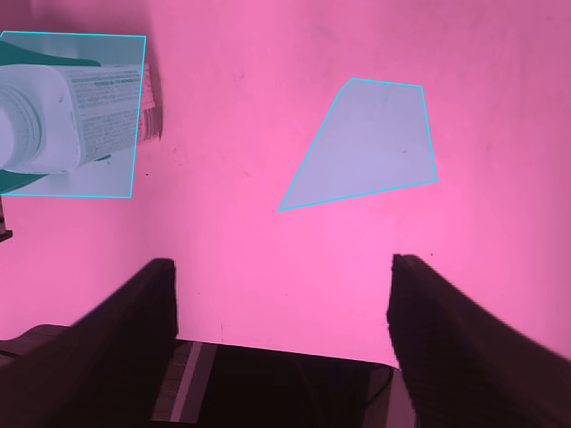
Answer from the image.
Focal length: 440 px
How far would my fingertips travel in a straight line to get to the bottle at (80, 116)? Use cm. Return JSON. {"value_cm": 16.3}
